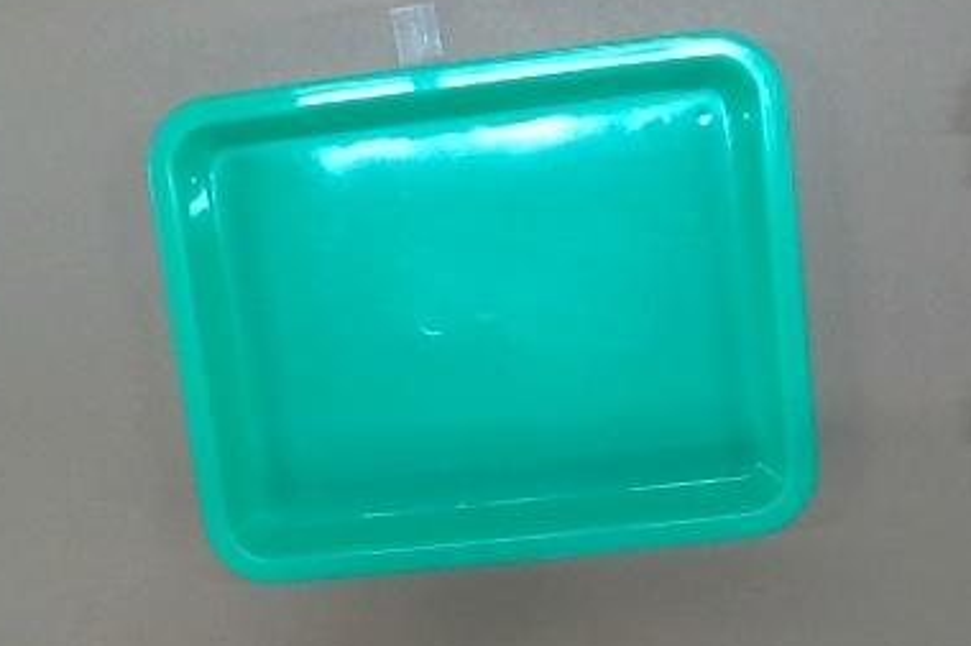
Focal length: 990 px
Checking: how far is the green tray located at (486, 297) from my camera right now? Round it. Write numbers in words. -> fifty-five centimetres
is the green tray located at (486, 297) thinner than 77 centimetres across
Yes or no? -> yes
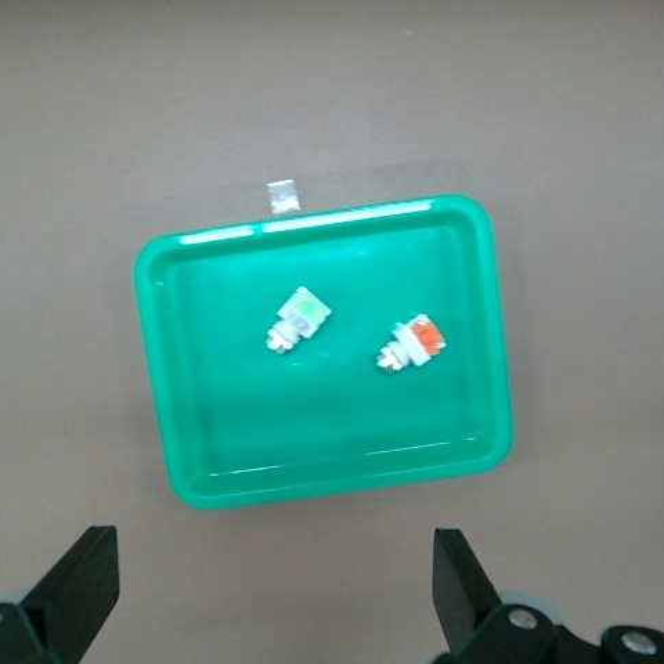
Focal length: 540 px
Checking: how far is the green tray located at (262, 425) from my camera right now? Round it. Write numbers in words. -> fifty-four centimetres
